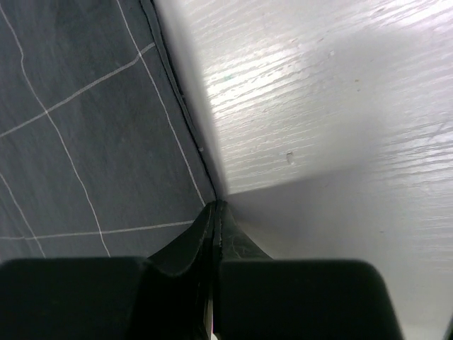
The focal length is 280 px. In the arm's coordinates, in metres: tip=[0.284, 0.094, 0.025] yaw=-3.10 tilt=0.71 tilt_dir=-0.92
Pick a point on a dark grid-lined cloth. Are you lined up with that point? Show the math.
Dark grid-lined cloth: at (104, 177)
Spot straight below the gripper: (219, 207)
Error right in the image ≈ -0.082 m
Error up in the image ≈ 0.006 m
Image right, in the arm's axes = (cos(yaw), sin(yaw)) = (cos(-3.10), sin(-3.10)) = (-0.999, -0.042)
Image up, in the arm's axes = (-sin(yaw), cos(yaw)) = (0.042, -0.999)
Move = error right × image right + error up × image up = -0.082 × (-0.999, -0.042) + 0.006 × (0.042, -0.999) = (0.082, -0.003) m
Goal = tip + move = (0.284, 0.094) + (0.082, -0.003) = (0.366, 0.091) m
Distance to move = √(0.082² + (-0.003)²) = 0.082 m
Lined up (within 0.02 m)? 0.082 ≥ 0.02, so no
